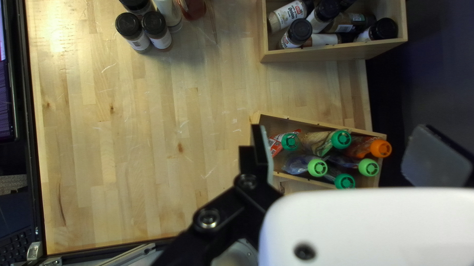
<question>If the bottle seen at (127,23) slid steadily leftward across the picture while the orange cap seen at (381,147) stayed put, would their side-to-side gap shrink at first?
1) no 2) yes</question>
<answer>1</answer>
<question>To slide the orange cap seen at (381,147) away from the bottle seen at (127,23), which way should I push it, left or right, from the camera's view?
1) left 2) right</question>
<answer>2</answer>
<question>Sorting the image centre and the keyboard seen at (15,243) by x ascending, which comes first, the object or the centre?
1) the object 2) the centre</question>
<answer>1</answer>
